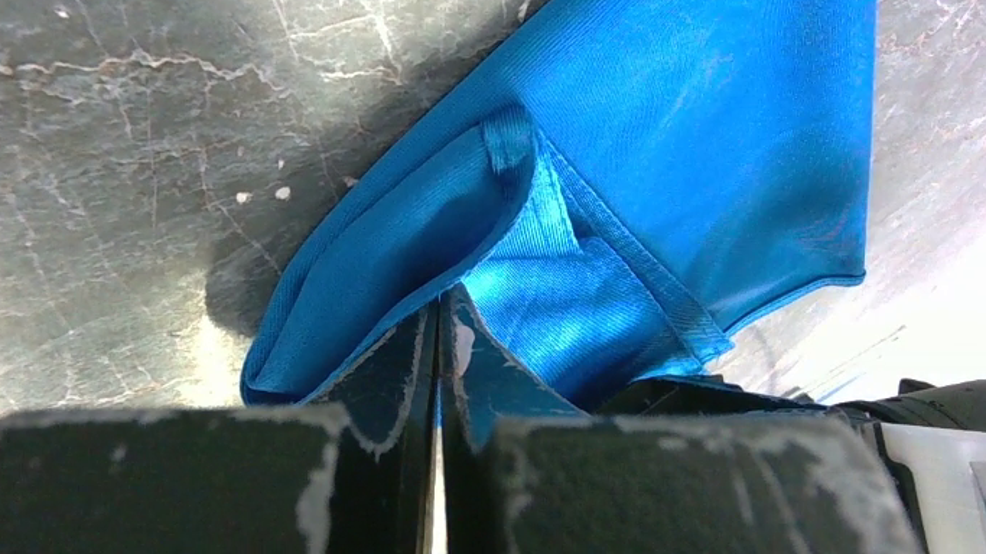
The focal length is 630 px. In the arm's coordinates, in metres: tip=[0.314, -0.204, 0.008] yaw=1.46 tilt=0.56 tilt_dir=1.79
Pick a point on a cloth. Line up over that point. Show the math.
Cloth: pixel (624, 183)
Where the gripper would land: (432, 284)
Gap right in the picture ≈ 0.060 m
Gap up in the picture ≈ 0.008 m
Picture right, in the arm's axes = (cos(yaw), sin(yaw)) = (cos(1.46), sin(1.46)) = (0.111, 0.994)
Picture up, in the arm's axes = (-sin(yaw), cos(yaw)) = (-0.994, 0.111)
Move = gap right × picture right + gap up × picture up = 0.060 × (0.111, 0.994) + 0.008 × (-0.994, 0.111) = (-0.001, 0.061) m
Target = tip + move = (0.314, -0.204) + (-0.001, 0.061) = (0.313, -0.143) m
Length of the move = √((-0.001)² + 0.061²) = 0.061 m
Lined up before the move (within 0.02 m)? 0.061 ≥ 0.02, so no
